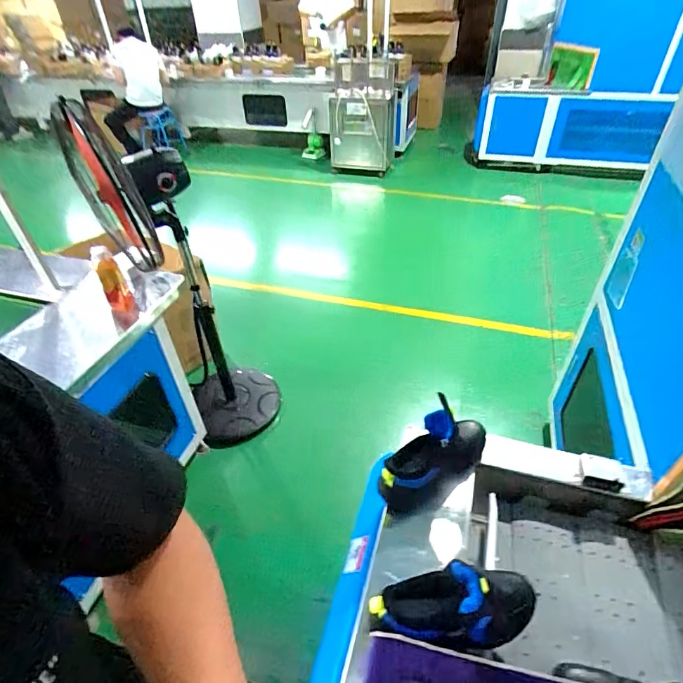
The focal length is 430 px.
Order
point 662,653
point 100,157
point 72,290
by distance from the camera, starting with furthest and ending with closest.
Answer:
point 72,290 → point 100,157 → point 662,653

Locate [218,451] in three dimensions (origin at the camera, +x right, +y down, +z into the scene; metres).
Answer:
(-0.512, 0.459, 1.789)

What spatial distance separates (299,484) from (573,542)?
1089mm

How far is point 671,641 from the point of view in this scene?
2.251 feet

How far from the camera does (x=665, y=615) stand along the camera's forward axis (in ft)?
2.353

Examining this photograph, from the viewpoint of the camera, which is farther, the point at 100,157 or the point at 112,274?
the point at 112,274

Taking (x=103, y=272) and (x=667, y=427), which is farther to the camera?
(x=667, y=427)

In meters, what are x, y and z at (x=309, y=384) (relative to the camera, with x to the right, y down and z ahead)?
(-0.169, 0.224, 2.261)

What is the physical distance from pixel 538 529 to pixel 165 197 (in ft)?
4.283

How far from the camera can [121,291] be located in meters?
1.291

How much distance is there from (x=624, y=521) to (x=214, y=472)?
1.407 meters

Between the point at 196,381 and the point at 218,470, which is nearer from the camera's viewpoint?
the point at 218,470

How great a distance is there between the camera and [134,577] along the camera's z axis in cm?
36.7

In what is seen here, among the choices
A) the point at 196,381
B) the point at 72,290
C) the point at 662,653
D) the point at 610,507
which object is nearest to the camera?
the point at 662,653

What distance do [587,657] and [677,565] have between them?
255 mm

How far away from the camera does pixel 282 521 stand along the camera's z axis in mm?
1588

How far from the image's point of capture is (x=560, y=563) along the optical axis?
31.64 inches

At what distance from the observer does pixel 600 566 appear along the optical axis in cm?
79.2

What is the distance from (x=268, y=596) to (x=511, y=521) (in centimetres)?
88.9

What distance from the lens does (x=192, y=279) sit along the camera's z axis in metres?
1.533

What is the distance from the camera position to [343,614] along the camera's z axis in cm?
75.5

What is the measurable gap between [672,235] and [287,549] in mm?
1506

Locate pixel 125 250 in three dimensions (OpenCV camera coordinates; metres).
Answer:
(-0.669, -0.282, 1.327)
